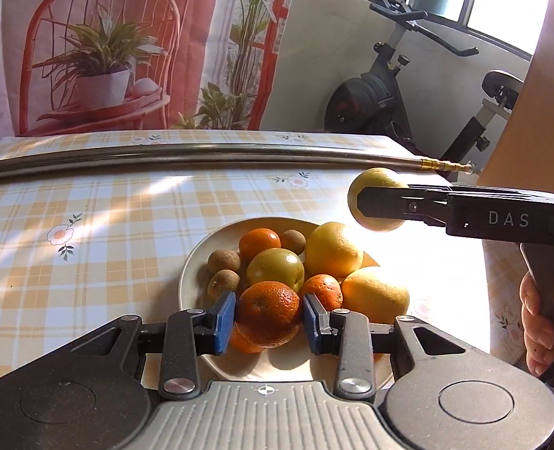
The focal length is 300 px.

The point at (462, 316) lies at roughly 28.9 cm from the camera.
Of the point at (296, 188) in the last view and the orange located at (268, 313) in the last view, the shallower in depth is the orange located at (268, 313) in the last view.
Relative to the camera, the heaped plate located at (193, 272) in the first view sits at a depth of 23.5 cm.
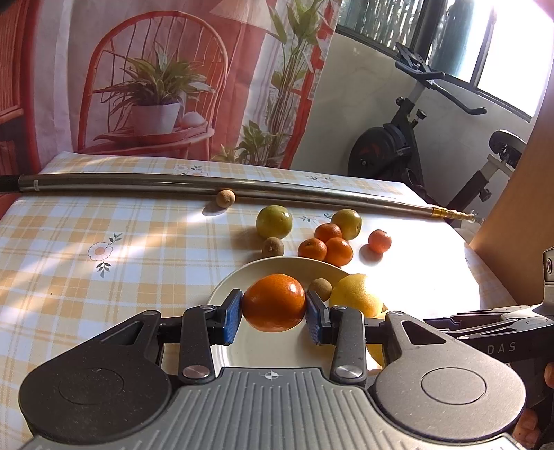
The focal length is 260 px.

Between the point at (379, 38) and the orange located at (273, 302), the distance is 187.1 cm.
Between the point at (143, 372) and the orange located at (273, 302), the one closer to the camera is the point at (143, 372).
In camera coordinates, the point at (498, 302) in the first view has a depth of 31.9 cm.
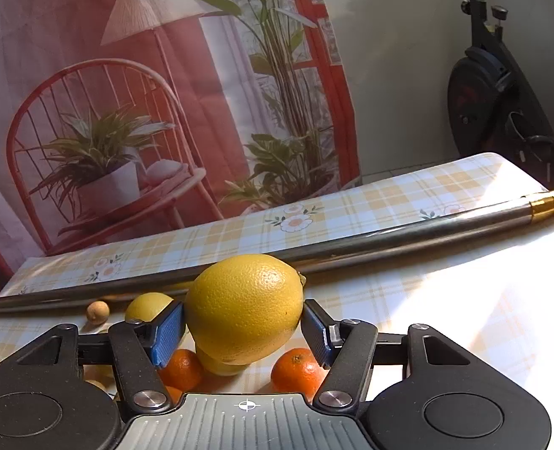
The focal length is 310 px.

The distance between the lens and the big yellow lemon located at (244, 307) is 11.7 cm.
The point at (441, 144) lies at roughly 124.7 cm from the camera.
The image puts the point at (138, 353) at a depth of 7.3 cm.
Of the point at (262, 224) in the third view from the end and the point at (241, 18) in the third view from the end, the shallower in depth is the point at (262, 224) in the third view from the end.
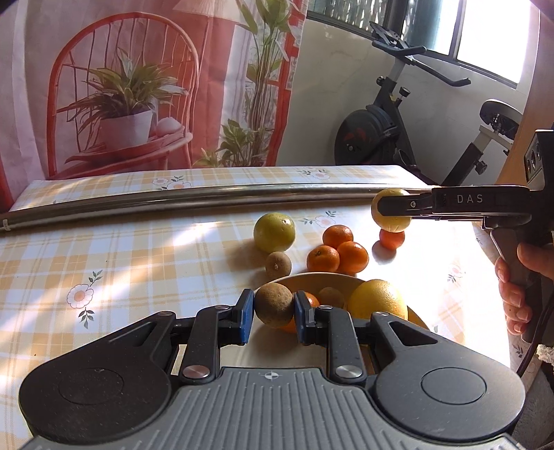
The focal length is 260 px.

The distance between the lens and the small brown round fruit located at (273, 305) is 13.2 cm.
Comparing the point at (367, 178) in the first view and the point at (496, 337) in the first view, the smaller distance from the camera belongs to the point at (367, 178) in the first view.
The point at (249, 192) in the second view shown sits 39.6 cm from the camera.
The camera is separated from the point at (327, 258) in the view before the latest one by 28.0 cm.
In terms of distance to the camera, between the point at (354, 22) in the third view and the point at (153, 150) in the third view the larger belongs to the point at (354, 22) in the third view.
